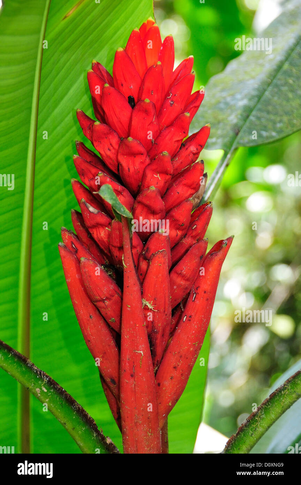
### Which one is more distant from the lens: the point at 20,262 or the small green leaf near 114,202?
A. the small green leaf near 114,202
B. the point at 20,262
B.

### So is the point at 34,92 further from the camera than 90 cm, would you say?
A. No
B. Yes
A.

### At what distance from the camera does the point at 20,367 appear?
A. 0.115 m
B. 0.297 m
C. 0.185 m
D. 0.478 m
D.

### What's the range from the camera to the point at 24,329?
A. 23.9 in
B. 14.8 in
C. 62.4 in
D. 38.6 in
A.

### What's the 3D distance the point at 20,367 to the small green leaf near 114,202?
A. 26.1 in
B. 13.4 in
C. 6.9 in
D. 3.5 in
C.

